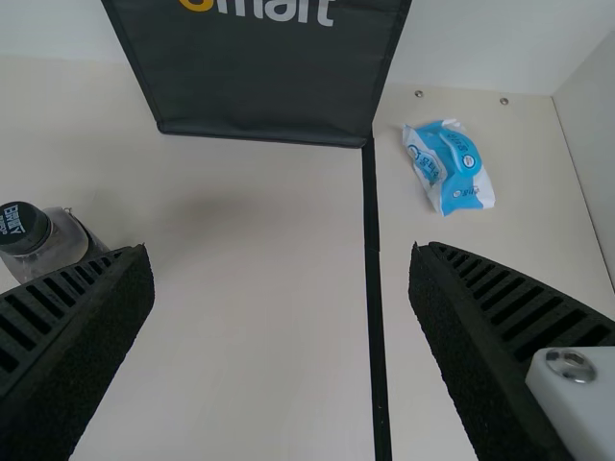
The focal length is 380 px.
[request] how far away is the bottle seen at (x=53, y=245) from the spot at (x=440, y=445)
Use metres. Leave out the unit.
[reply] 0.409
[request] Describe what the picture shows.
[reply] An open gripper with dark ribbed fingers is over a pale tabletop with a black line down it, a clear bottle with a dark cap on the left, a small blue and white packet on the right, and a dark panel with lettering at the back.
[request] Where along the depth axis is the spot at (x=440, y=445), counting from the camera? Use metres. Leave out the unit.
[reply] 0.384
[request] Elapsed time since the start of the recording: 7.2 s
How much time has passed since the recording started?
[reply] 7.2 seconds have passed since the recording started.
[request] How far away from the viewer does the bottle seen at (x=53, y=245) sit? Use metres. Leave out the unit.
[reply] 0.303
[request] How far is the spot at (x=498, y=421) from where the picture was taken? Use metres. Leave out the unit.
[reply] 0.064
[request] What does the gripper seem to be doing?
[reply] It seems to be getting ready to pick up or move an item on the table.
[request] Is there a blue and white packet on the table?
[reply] Yes, there is.
